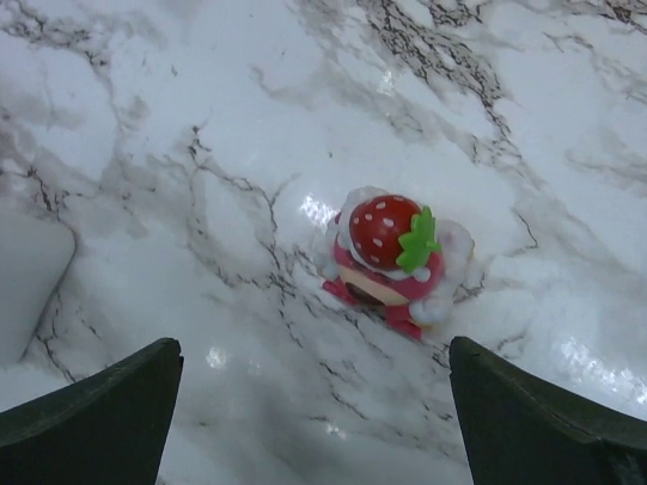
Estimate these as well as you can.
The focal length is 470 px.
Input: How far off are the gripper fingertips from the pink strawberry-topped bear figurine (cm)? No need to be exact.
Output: 4 centimeters
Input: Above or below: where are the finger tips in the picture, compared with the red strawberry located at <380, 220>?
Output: below
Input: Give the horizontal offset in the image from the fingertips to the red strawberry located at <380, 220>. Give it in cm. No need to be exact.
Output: right: 2 centimeters
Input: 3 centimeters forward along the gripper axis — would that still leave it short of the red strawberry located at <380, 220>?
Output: no
